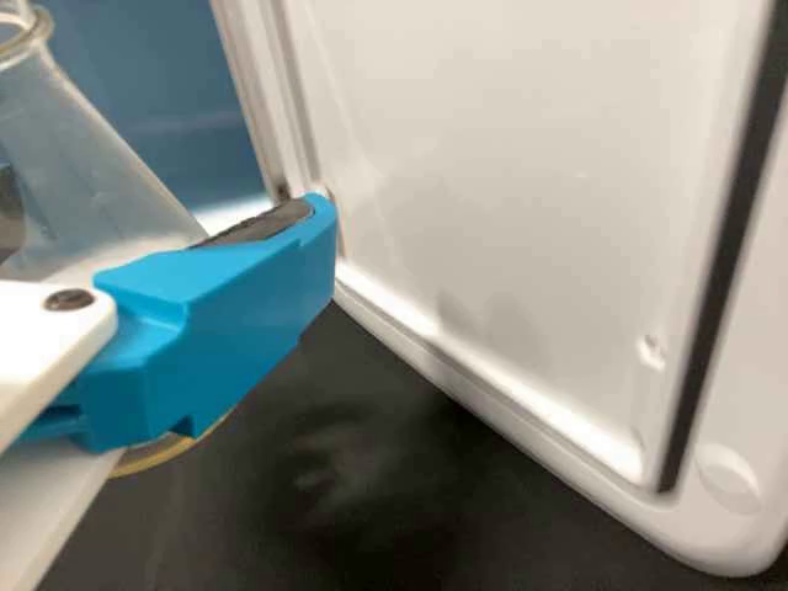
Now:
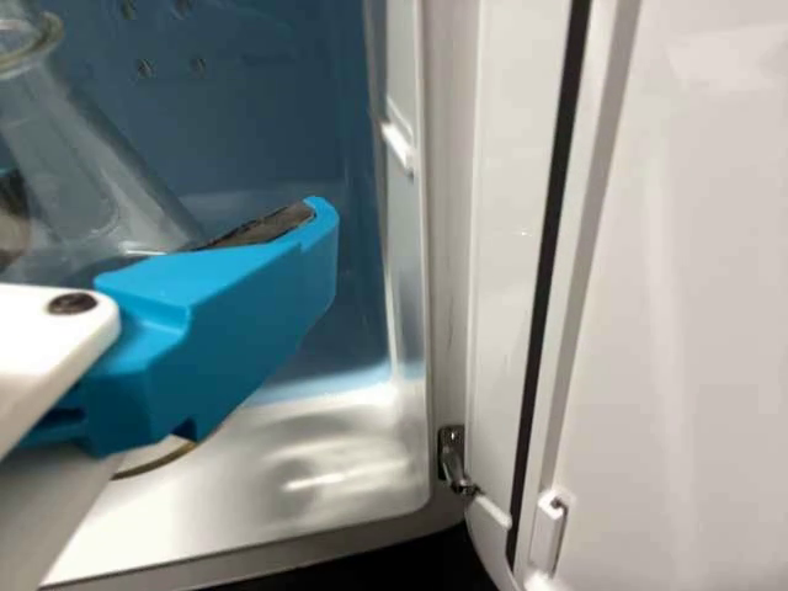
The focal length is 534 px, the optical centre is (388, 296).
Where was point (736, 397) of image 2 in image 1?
[331, 31]
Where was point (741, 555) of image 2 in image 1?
[369, 144]
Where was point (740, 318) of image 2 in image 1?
out of view
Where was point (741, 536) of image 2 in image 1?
[364, 129]
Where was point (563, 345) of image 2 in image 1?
[281, 51]
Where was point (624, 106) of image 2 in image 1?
out of view
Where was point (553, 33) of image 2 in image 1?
out of view
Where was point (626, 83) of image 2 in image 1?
out of view
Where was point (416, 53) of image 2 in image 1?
out of view
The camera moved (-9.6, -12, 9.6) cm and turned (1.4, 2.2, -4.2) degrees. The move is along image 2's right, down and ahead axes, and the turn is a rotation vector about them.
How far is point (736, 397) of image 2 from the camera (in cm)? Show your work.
Match in image 1: (331, 31)
Lens distortion: small
Corrected for the turn = (331, 31) rotated by (-1.4, -2.2, 4.2) degrees = (330, 42)
Parallax in x = 330 - 736 = -406 px
Pixels from centre = 330 - 388 = -58 px
Depth = (focal length × move right - pixels from centre × move ahead) / parallax = (534 × (-9.6) - (-58) × 9.6) / (-406) = (-5126.4 - (-556.8)) / (-406) = -4569.6 / (-406) = 11.3 cm
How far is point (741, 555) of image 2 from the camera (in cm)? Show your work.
Match in image 1: (369, 144)
Lens distortion: small
Corrected for the turn = (369, 144) rotated by (-1.4, -2.2, 4.2) degrees = (359, 156)
Parallax in y = 156 - 555 = -399 px
Pixels from centre = 156 - 296 = -140 px
Depth = (focal length × move down - pixels from centre × move ahead) / parallax = (534 × (-12) - (-140) × 9.6) / (-399) = (-6408 - (-1344)) / (-399) = -5064 / (-399) = 12.7 cm
